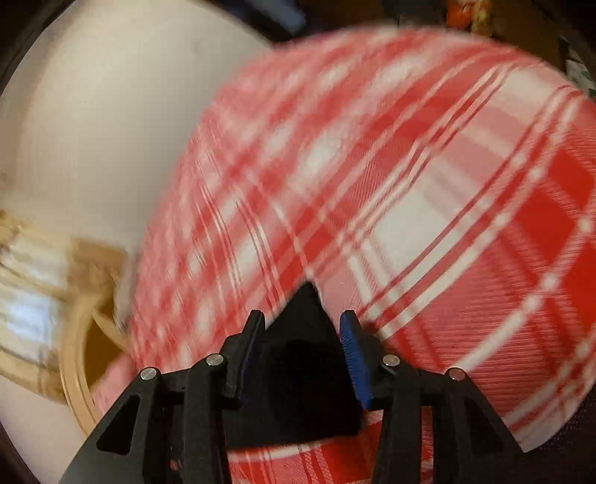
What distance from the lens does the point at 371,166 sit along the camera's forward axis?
6.50 inches

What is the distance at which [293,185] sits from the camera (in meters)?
0.26

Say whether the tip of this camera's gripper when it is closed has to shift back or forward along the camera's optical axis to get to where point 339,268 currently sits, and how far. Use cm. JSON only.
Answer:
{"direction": "forward", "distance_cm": 2.8}

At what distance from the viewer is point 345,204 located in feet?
0.58

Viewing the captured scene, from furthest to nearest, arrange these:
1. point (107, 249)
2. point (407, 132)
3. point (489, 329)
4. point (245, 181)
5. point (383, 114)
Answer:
1. point (107, 249)
2. point (245, 181)
3. point (383, 114)
4. point (407, 132)
5. point (489, 329)

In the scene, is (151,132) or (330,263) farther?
(151,132)

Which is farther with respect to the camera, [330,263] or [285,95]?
[285,95]

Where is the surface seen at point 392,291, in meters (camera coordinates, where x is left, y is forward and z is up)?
(-0.051, 0.117, -0.019)

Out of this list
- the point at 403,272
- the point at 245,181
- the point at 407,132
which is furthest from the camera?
the point at 245,181

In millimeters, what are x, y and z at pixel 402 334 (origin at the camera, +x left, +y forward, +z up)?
(-53, 103, -40)

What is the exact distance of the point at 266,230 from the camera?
280 mm

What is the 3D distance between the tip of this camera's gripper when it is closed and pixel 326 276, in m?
0.05

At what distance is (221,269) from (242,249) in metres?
0.06

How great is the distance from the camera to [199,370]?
6.7cm

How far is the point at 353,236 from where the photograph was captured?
157 millimetres

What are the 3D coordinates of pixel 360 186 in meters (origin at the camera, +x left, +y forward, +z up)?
(-0.048, 0.170, 0.054)

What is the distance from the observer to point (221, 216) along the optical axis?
421 millimetres

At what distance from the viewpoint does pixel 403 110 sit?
15.3cm

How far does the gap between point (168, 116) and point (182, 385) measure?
2.21 meters

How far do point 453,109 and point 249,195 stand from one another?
31.3 centimetres

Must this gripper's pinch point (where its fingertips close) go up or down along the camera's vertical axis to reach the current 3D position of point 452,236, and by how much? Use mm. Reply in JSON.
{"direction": "up", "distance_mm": 47}

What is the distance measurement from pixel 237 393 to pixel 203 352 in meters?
0.33

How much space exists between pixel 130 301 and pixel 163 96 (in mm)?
1681

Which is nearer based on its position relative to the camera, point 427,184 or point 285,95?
point 427,184

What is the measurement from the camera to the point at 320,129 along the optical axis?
26.1 cm

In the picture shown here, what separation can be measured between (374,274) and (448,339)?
0.197ft

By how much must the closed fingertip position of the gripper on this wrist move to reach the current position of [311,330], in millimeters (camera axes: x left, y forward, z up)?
(-8, 20, -14)
